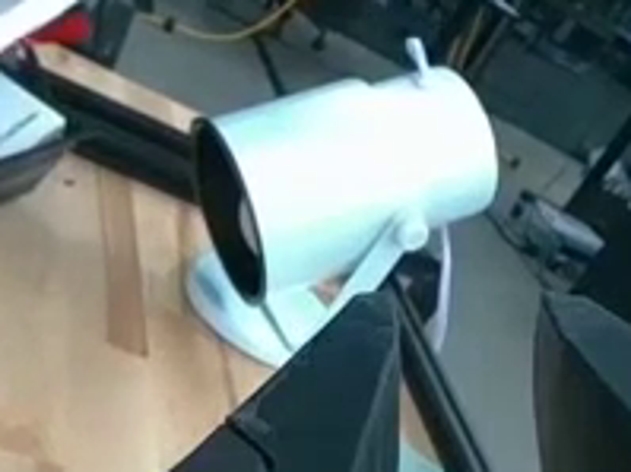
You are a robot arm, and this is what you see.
Operator: Let me know the depth of the point at <489, 36>.
a) 428.3 centimetres
b) 303.7 centimetres
Robot: a
Operator: whats closer to the camera the point at <534, 61> or the point at <87, 372>
a) the point at <534, 61>
b) the point at <87, 372>
Robot: b
Operator: I'd like the distance from the camera to the point at <404, 109>.
a) 56.7 centimetres
b) 227.6 centimetres
c) 113.6 centimetres
d) 28.3 centimetres
Robot: a
Operator: Compute the depth of the point at <93, 258> in camera coordinates.
a) 22.1 centimetres
b) 36.0 centimetres
c) 58.5 centimetres
Robot: c
Operator: Distance of the point at <382, 36> from the lens?
a) 226.3 centimetres
b) 422.8 centimetres
Robot: b
